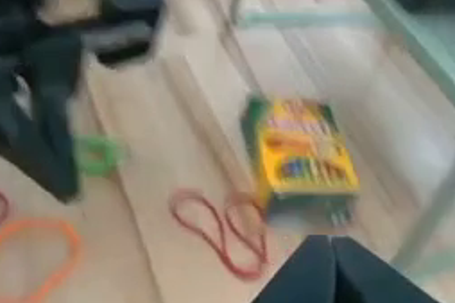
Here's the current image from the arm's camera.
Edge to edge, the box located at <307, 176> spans 0.079 metres.
